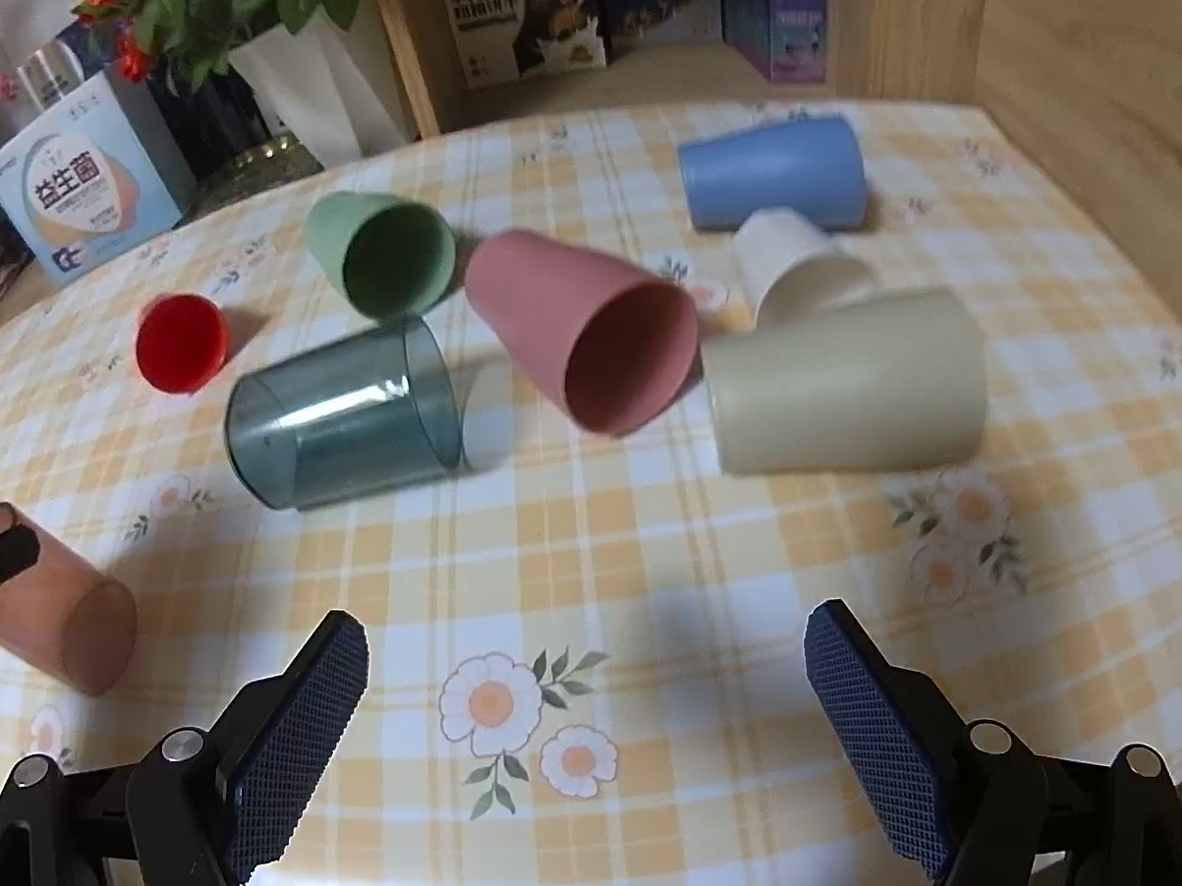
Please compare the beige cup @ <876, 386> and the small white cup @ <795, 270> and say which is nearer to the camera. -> the beige cup
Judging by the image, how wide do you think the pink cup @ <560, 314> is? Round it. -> 0.06 meters
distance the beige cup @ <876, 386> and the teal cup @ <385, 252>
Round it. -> 0.29 meters
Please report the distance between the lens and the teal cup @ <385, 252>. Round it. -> 0.35 meters
